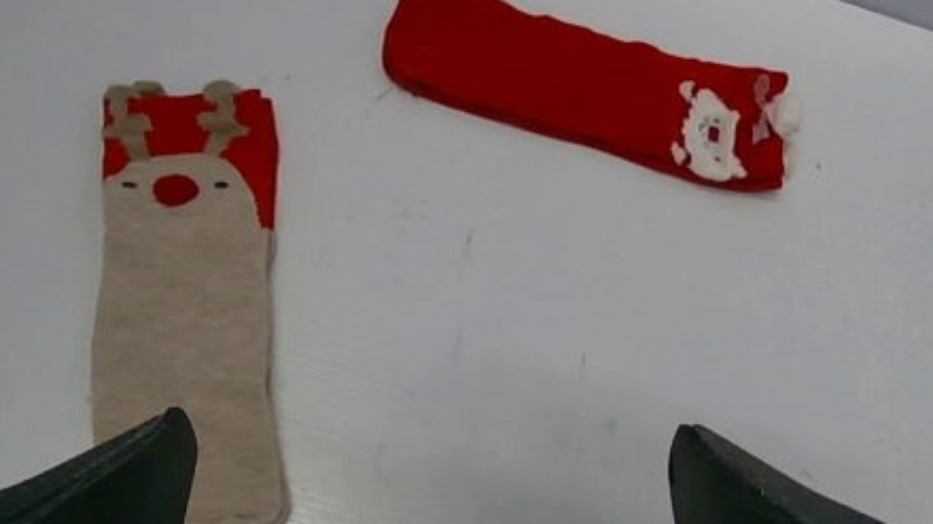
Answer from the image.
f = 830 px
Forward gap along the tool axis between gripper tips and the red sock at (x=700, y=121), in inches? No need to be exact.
13 inches or so.
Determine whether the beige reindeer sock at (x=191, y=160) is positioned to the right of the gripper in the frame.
No
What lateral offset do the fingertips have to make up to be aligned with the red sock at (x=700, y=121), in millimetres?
139 millimetres right.
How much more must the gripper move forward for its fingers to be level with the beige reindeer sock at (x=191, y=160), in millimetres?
The beige reindeer sock at (x=191, y=160) is 249 millimetres ahead.
